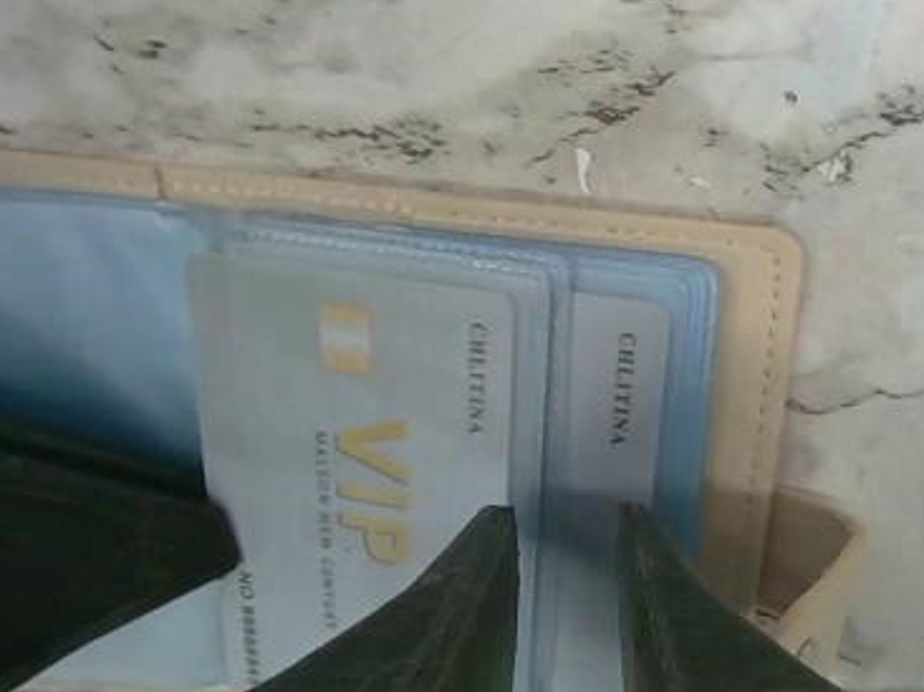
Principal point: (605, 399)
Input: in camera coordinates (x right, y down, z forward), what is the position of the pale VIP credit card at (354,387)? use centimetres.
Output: (-4.0, -0.2, 15.8)
